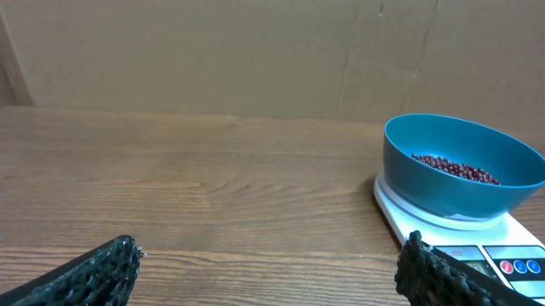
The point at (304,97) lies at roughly five hundred ninety-nine millimetres from the camera.
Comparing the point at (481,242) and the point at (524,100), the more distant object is the point at (524,100).
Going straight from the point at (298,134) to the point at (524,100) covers five hundred sixteen millimetres.
